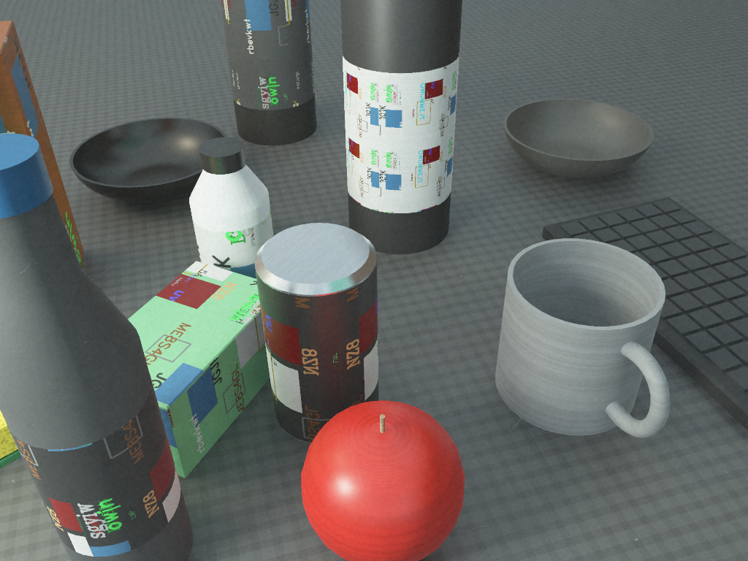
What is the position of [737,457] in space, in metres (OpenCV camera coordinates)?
(0.215, 0.105, 0.423)

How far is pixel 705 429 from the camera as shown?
44.1 cm

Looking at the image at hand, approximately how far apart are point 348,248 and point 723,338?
27.3 cm

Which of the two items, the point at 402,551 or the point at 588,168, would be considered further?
the point at 588,168

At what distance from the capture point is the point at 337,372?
0.396 metres

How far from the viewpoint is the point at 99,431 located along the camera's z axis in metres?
0.288

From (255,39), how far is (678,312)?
46.1cm

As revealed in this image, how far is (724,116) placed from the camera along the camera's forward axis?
810 millimetres

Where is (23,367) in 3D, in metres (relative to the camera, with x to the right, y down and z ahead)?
(-0.131, 0.032, 0.268)

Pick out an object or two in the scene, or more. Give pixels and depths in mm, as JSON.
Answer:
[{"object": "can", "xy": [318, 323], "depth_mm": 373}]

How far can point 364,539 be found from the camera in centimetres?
32.9

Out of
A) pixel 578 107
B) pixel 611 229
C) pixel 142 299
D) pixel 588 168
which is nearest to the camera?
pixel 142 299

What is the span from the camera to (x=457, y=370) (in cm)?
48.5

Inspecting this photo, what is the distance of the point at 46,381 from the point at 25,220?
0.210 ft

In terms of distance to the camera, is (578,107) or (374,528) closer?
(374,528)

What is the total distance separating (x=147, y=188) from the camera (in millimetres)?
621

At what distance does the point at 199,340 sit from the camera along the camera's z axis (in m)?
0.424

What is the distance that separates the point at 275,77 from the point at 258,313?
0.357 meters
